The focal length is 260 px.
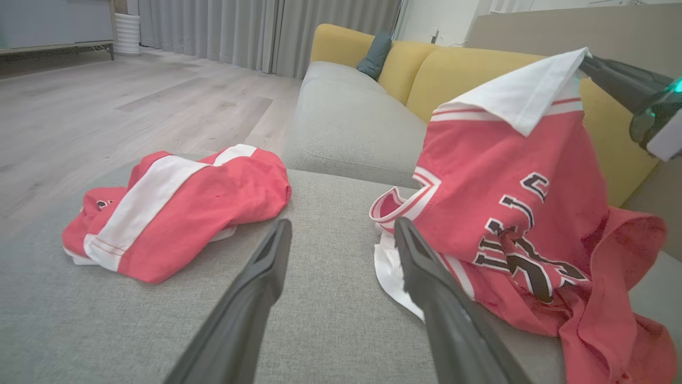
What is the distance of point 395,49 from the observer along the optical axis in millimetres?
1966

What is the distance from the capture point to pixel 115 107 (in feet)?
4.531

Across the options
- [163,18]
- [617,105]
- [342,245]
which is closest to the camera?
[342,245]

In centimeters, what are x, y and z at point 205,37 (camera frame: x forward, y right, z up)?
(310.3, -164.5, 203.2)

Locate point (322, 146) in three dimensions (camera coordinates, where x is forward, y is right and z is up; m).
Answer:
(0.617, -0.044, 0.135)

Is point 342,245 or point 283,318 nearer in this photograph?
point 283,318

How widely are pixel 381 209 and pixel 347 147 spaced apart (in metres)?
0.357

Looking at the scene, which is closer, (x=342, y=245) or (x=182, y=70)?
(x=342, y=245)

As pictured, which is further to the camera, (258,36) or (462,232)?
(258,36)

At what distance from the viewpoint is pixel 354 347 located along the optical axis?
19.2 centimetres

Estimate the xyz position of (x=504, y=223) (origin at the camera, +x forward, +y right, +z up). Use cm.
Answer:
(22.5, 14.3, -1.7)

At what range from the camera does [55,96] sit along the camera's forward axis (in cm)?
133.5

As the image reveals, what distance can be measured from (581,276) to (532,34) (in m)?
1.333

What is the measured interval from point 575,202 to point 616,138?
1.597 ft

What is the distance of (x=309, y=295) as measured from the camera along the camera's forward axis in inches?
8.64

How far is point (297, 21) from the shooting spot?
308.6 cm

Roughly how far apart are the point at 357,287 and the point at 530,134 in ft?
0.718

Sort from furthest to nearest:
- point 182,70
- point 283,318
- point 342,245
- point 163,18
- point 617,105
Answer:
point 163,18 → point 182,70 → point 617,105 → point 342,245 → point 283,318

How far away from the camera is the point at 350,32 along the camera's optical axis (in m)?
2.451

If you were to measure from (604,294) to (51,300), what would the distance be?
1.474ft

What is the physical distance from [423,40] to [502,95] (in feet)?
8.167

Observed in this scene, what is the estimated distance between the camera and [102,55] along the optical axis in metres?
2.293

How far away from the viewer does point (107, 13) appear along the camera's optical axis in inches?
79.84
